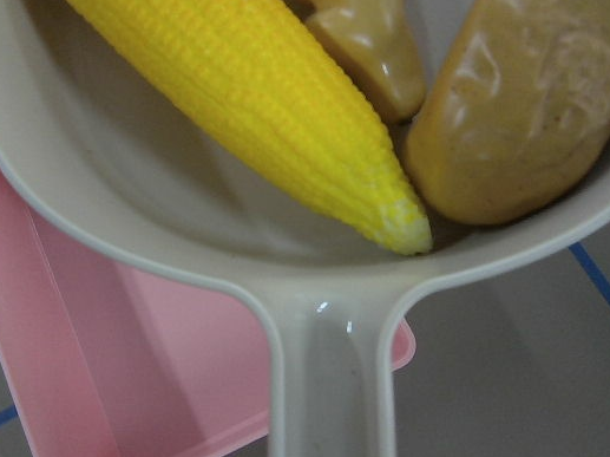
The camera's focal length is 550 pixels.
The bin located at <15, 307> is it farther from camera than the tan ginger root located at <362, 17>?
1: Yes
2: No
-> 1
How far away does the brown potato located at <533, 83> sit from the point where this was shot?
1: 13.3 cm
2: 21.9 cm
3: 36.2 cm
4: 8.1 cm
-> 1
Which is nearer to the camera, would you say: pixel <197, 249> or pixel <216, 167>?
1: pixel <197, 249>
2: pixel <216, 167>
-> 1
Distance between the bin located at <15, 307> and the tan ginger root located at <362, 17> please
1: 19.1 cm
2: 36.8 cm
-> 2
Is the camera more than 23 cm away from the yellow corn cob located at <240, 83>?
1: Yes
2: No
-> 2
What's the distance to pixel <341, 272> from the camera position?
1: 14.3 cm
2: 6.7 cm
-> 1
